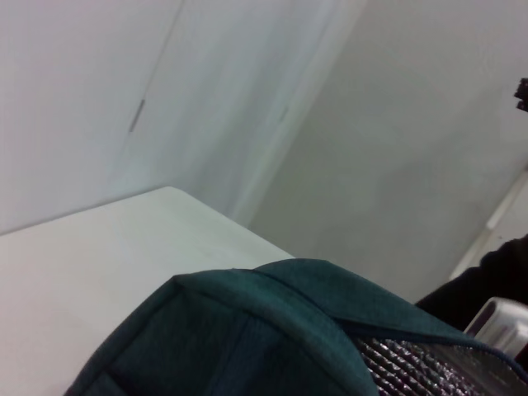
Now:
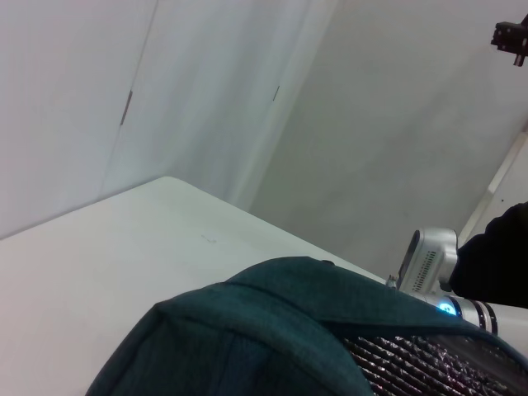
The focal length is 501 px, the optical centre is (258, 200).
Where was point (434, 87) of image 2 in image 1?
[439, 121]
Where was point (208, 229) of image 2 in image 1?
[207, 242]
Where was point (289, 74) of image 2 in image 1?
[297, 97]
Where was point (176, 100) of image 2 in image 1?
[185, 112]
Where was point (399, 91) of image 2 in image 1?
[405, 122]
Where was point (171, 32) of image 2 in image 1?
[186, 45]
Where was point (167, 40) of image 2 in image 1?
[181, 53]
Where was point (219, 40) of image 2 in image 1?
[232, 58]
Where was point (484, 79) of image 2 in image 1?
[489, 116]
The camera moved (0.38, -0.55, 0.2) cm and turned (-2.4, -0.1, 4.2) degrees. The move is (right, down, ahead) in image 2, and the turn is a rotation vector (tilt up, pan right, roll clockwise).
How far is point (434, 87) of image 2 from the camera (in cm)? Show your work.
Same point in image 1: (439, 121)
Lens distortion: small
With the camera's turn undone = (439, 121) rotated by (2.4, 0.1, -4.2) degrees = (434, 86)
Disparity in y = 86 - 87 = -1 px, too small to triangulate
Depth by eye ≈ 144.8 cm
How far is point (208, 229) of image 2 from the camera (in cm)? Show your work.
Same point in image 1: (207, 242)
Lens distortion: small
With the camera's turn undone = (207, 242) rotated by (2.4, 0.1, -4.2) degrees = (210, 225)
Disparity in y = 225 - 229 = -4 px, too small to triangulate
Depth by eye ≈ 68.4 cm
